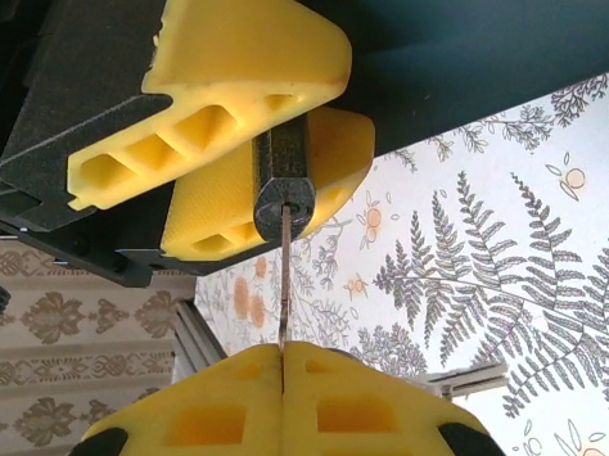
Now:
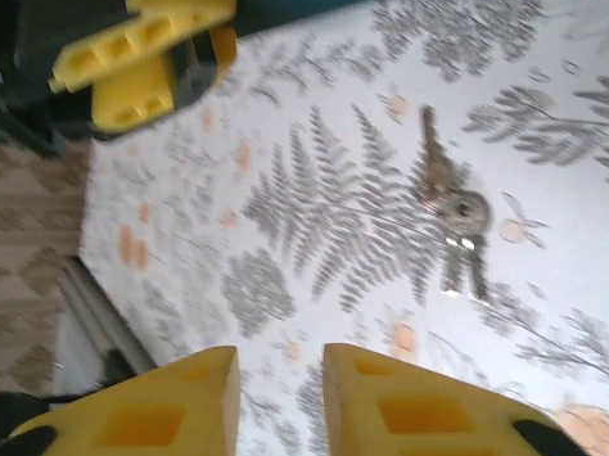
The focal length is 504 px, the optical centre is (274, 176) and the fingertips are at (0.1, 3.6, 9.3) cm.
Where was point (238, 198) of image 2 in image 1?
[368, 265]
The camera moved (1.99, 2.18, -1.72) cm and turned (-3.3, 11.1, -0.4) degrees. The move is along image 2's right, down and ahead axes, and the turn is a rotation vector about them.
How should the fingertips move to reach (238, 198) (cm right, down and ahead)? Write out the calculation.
In image 1: (368, 265)
Lens distortion: small
With the camera's turn undone = (368, 265) rotated by (3.3, -11.1, 0.4) degrees = (268, 234)
Disparity in y = 234 - 198 = 36 px
Pixels from centre = 234 - 176 = 58 px
Depth = (focal length * move down - pixels from centre * move ahead) / disparity = (504 * 2.18 - 58 * (-1.72)) / 36 = (1098.72 - (-99.76)) / 36 = 1198.48 / 36 = 33.3 cm
Right of the camera = (x - centre x) * depth / focal length = (238 - 274) * 33.3 / 504 = -2.4 cm
Down from the camera = (y - centre y) * depth / focal length = (198 - 176) * 33.3 / 504 = 1.5 cm
From the fingertips = (right, down, depth) - fingertips = (-2.4, 1.5, 33.3) - (0.1, 3.6, 9.3) = (-2.5, -2.1, 24.0) cm
Would the fingertips close on that exact spot? no
